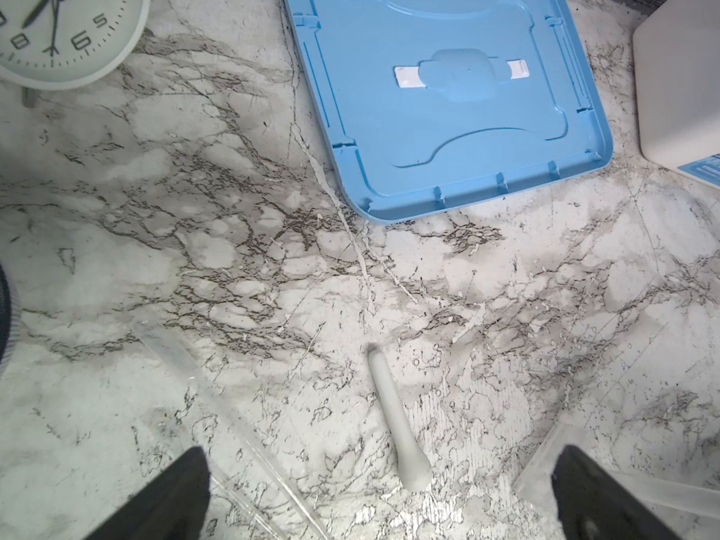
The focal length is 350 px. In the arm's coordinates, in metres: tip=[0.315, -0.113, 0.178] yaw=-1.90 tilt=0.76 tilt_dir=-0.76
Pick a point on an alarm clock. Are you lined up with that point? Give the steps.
Alarm clock: pixel (51, 7)
Going straight down, the gripper lands at: (285, 394)
Gap right in the image ≈ -0.140 m
Gap up in the image ≈ 0.199 m
Image right, in the arm's axes = (cos(yaw), sin(yaw)) = (cos(-1.90), sin(-1.90)) = (-0.323, -0.946)
Image up, in the arm's axes = (-sin(yaw), cos(yaw)) = (0.946, -0.323)
Move = gap right × image right + gap up × image up = -0.140 × (-0.323, -0.946) + 0.199 × (0.946, -0.323) = (0.233, 0.068) m
New position = tip + move = (0.315, -0.113) + (0.233, 0.068) = (0.548, -0.045) m
Distance to move = √(0.233² + 0.068²) = 0.243 m
Lined up (within 0.02 m)? 0.243 ≥ 0.02, so no
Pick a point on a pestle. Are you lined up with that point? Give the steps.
Pestle: pixel (393, 418)
Going straight down, the gripper lands at: (285, 394)
Gap right in the image ≈ 0.078 m
Gap up in the image ≈ -0.018 m
Image right, in the arm's axes = (cos(yaw), sin(yaw)) = (cos(-1.90), sin(-1.90)) = (-0.323, -0.946)
Image up, in the arm's axes = (-sin(yaw), cos(yaw)) = (0.946, -0.323)
Move = gap right × image right + gap up × image up = 0.078 × (-0.323, -0.946) + (-0.018) × (0.946, -0.323) = (-0.042, -0.068) m
New position = tip + move = (0.315, -0.113) + (-0.042, -0.068) = (0.273, -0.181) m
Distance to move = √((-0.042)² + (-0.068)²) = 0.080 m
Lined up (within 0.02 m)? 0.080 ≥ 0.02, so no
